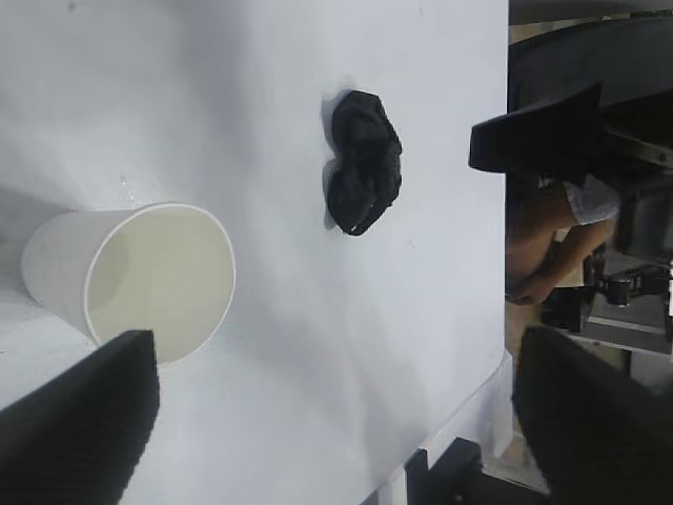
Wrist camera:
Find which of the spot at column 389, row 62 and the spot at column 255, row 112 lies farther from the camera. Answer in a sentence.
The spot at column 389, row 62 is the more distant one.
From this vantage point, how far off is the spot at column 491, row 115? Round it. Answer in a sentence.
The spot at column 491, row 115 sits about 69 centimeters away.
What distance is the spot at column 84, row 385 from the camera at? Round it. Tell me briefly.
Somewhere near 9 centimeters.
How far is the spot at column 255, row 112 from the spot at column 87, row 128? Round it. Tell me briefly.
Approximately 12 centimeters.
What's the range from the camera to the spot at column 206, row 439? Round it. Tell me briefly.
About 35 centimeters.
Give the depth of the spot at column 87, row 128 relative to the camera. Round it. Answer in a sentence.
I'd estimate 27 centimeters.
From where this photo was taken, how far away is the spot at column 429, row 463? Round it. Tell me briefly.
About 65 centimeters.
